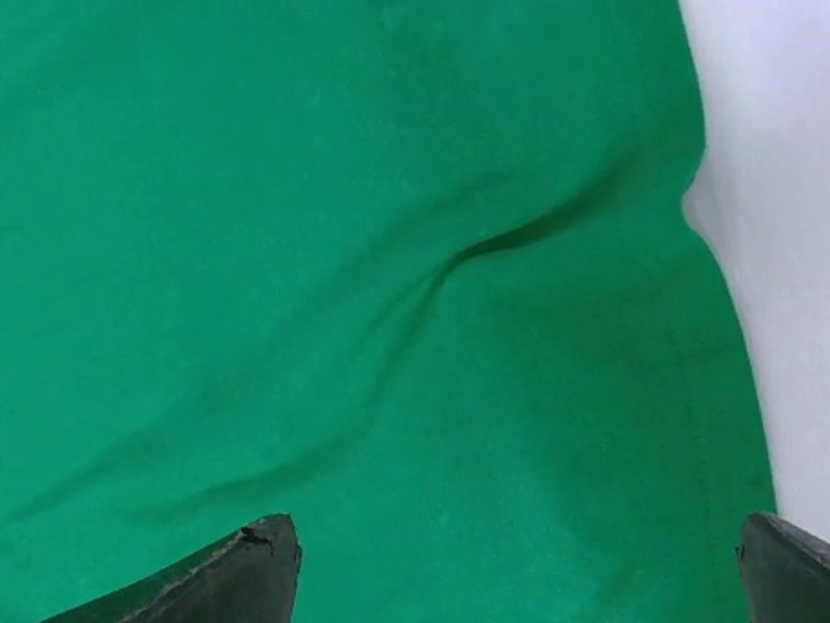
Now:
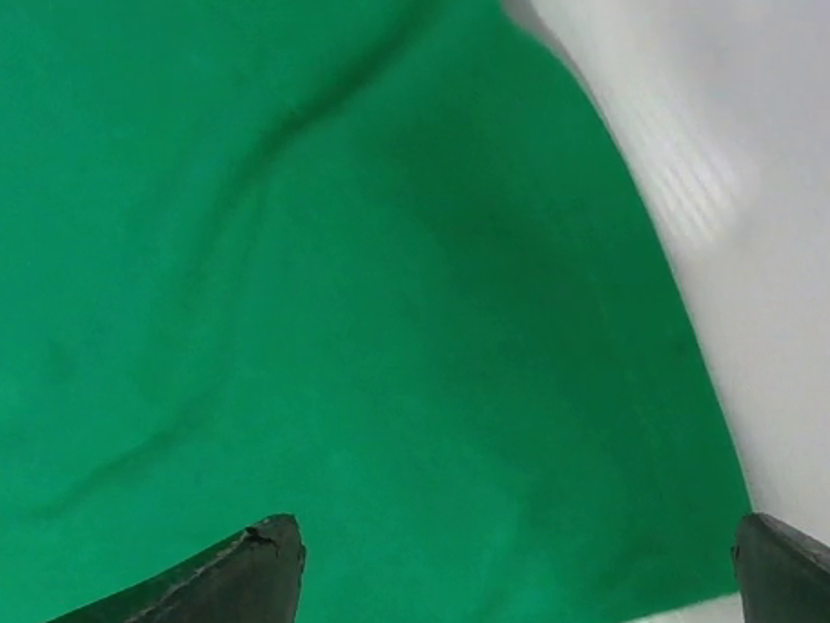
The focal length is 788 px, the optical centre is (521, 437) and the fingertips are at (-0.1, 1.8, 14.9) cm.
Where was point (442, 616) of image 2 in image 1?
out of view
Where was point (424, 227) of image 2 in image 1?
[567, 349]
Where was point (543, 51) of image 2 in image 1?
[700, 241]
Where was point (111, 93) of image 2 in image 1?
[322, 189]
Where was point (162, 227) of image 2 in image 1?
[337, 302]
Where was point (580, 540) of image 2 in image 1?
[643, 622]
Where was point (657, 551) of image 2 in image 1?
out of view
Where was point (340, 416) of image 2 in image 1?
[456, 484]
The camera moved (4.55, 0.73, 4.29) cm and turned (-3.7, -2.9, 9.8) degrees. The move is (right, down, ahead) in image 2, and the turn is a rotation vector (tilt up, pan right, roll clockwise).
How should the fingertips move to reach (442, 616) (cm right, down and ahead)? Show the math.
Same point in image 1: out of view, so can't triangulate
Depth by eye: about 23.6 cm
Right of the camera = (x - centre x) * depth / focal length = (442 - 521) * 23.6 / 788 = -2.4 cm
Down from the camera = (y - centre y) * depth / focal length = (616 - 437) * 23.6 / 788 = 5.4 cm
From the fingertips = (right, down, depth) - fingertips = (-2.4, 5.4, 23.6) - (-0.1, 1.8, 14.9) = (-2.3, 3.6, 8.7) cm
Would the fingertips close on that exact spot? no
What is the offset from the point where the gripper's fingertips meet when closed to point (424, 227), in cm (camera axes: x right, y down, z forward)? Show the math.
Same point in image 1: (567, 349)
Lens distortion: small
With the camera's turn undone = (567, 349) rotated by (3.7, 2.9, -9.8) degrees = (587, 287)
Parallax in x = 587 - 424 = 163 px
Pixels from centre = 587 - 521 = 66 px
Depth = (focal length * move right - pixels from centre * move ahead) / parallax = (788 * 4.55 - 66 * 4.29) / 163 = (3585.4 - 283.14) / 163 = 3302.26 / 163 = 20.3 cm
Right of the camera = (x - centre x) * depth / focal length = (424 - 521) * 20.3 / 788 = -2.5 cm
Down from the camera = (y - centre y) * depth / focal length = (227 - 437) * 20.3 / 788 = -5.4 cm
From the fingertips = (right, down, depth) - fingertips = (-2.5, -5.4, 20.3) - (-0.1, 1.8, 14.9) = (-2.4, -7.2, 5.4) cm
Would the fingertips close on that exact spot? no
